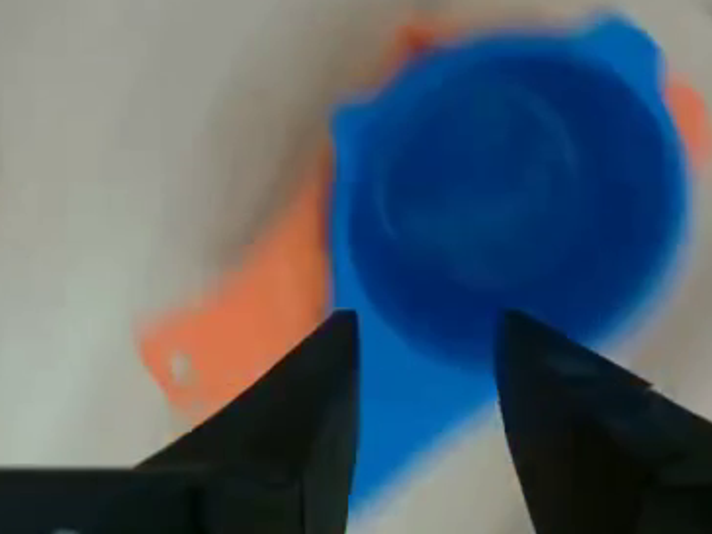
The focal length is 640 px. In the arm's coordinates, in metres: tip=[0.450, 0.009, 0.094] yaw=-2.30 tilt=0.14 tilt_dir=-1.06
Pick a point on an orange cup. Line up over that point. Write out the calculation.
Orange cup: at (245, 329)
Spot straight below the gripper: (402, 245)
Offset right in the picture ~ -0.047 m
Offset up in the picture ~ -0.036 m
Picture right, in the arm's axes = (cos(yaw), sin(yaw)) = (cos(-2.30), sin(-2.30)) = (-0.666, -0.746)
Picture up, in the arm's axes = (-sin(yaw), cos(yaw)) = (0.746, -0.666)
Move = offset right * picture right + offset up * picture up = -0.047 * (-0.666, -0.746) + (-0.036) * (0.746, -0.666) = (0.004, 0.059) m
New position = tip + move = (0.450, 0.009) + (0.004, 0.059) = (0.454, 0.068) m
Length of the move = sqrt(0.004**2 + 0.059**2) = 0.059 m
Lined up to begin with (within 0.02 m)? 0.059 >= 0.02, so no
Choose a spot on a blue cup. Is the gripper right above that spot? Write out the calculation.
Blue cup: at (507, 202)
Spot straight below the gripper: (402, 245)
Offset right in the picture ~ 0.027 m
Offset up in the picture ~ 0.012 m
Picture right, in the arm's axes = (cos(yaw), sin(yaw)) = (cos(-2.30), sin(-2.30)) = (-0.666, -0.746)
Picture up, in the arm's axes = (-sin(yaw), cos(yaw)) = (0.746, -0.666)
Move = offset right * picture right + offset up * picture up = 0.027 * (-0.666, -0.746) + 0.012 * (0.746, -0.666) = (-0.009, -0.028) m
New position = tip + move = (0.450, 0.009) + (-0.009, -0.028) = (0.441, -0.019) m
Length of the move = sqrt((-0.009)**2 + (-0.028)**2) = 0.029 m
Lined up (within 0.02 m)? 0.029 >= 0.02, so no
